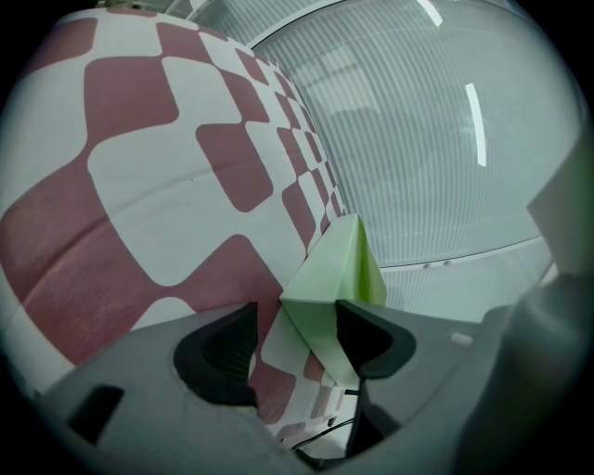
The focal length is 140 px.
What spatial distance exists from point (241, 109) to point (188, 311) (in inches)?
7.82

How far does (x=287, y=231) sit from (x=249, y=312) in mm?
103

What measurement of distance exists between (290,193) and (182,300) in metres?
0.165

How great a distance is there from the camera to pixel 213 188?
3.56 inches

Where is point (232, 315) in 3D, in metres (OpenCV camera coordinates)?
(-0.035, 0.043, 0.065)

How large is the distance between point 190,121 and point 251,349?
0.560ft

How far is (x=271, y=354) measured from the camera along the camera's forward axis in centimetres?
10.8

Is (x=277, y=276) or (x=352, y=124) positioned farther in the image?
(x=352, y=124)

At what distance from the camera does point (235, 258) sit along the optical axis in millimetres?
99

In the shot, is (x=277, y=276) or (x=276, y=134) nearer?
(x=277, y=276)

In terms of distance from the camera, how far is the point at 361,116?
0.340 meters

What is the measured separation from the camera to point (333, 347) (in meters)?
0.118

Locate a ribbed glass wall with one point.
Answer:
[418, 121]

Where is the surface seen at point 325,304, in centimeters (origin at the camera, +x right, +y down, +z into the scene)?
(2.5, 6.2, 11.7)

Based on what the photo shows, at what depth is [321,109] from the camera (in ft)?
1.190

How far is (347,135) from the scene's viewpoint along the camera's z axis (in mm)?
392

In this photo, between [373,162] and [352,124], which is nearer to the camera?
[352,124]

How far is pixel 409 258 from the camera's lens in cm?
56.4
